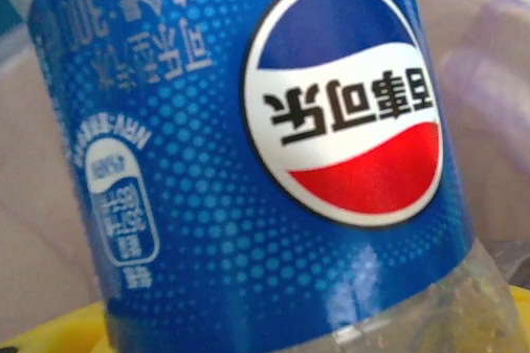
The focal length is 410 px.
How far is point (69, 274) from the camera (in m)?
0.20
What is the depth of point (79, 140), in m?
0.06
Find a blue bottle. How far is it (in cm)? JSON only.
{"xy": [248, 159], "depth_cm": 5.1}
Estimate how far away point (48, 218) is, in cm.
18.1
